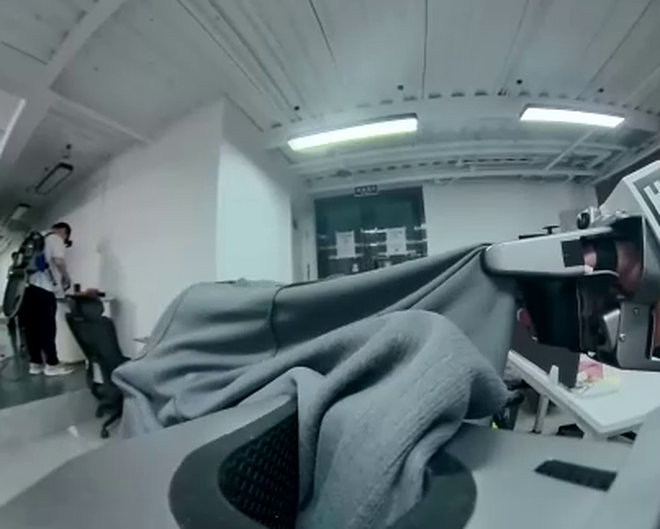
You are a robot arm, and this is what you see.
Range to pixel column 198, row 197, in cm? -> Its depth is about 196.2 cm.
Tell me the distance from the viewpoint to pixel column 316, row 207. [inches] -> 178.7 in from the camera.
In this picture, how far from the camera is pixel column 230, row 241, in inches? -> 80.5 in from the camera.
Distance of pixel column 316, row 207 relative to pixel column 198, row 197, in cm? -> My estimate is 277.1 cm.
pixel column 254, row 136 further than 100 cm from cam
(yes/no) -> Yes
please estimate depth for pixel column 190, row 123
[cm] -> Estimated at 206.9 cm.
